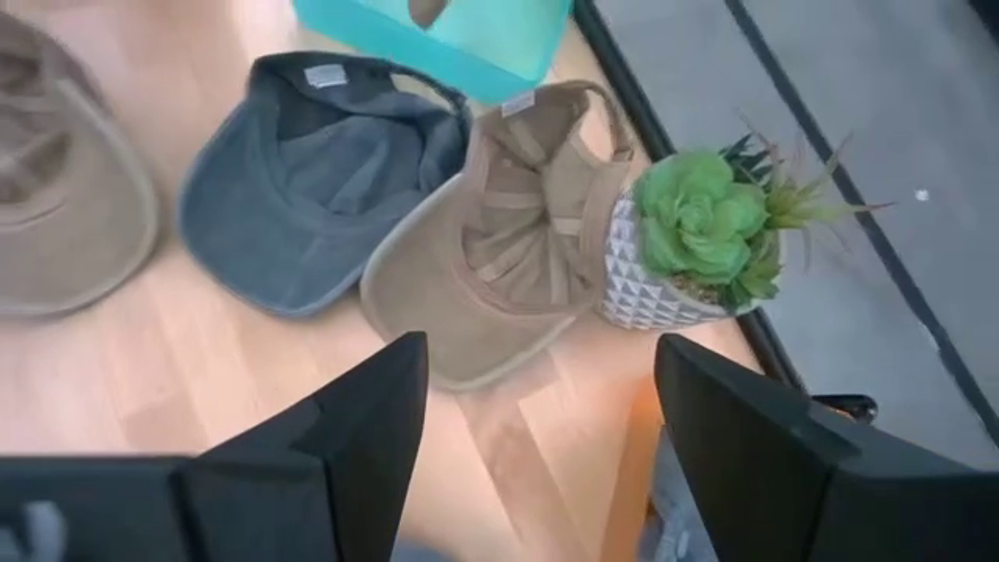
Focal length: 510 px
pixel of the grey cap ... (312,164)
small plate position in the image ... not in this picture
